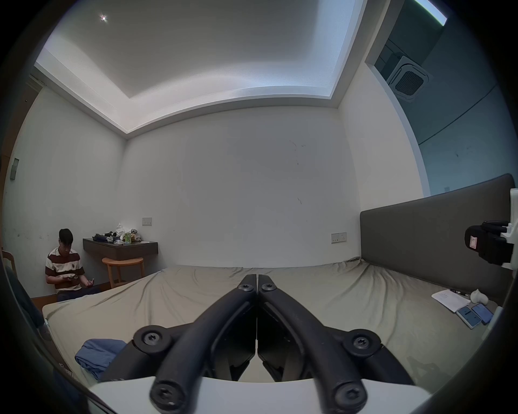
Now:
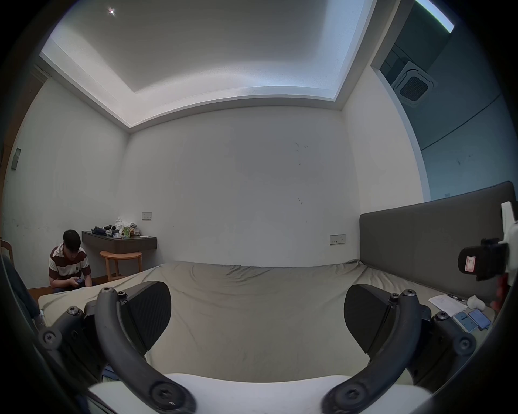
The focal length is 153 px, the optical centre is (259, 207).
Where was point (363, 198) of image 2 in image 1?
[363, 196]
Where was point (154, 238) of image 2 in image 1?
[156, 243]
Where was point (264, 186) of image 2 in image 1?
[263, 188]
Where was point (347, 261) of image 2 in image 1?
[349, 259]
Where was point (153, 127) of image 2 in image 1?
[150, 132]
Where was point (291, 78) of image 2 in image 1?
[286, 77]
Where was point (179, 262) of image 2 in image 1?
[181, 266]
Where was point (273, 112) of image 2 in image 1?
[270, 112]
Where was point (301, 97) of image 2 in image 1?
[297, 96]
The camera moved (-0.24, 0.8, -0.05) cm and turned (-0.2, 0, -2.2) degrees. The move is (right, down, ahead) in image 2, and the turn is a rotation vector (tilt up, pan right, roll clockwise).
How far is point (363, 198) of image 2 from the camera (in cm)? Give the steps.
Same point in image 1: (363, 196)
Lens distortion: too large to triangulate
Estimated depth ≈ 137.2 cm
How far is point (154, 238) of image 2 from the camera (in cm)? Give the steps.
Same point in image 1: (156, 243)
Lens distortion: too large to triangulate
Estimated depth ≈ 152.9 cm
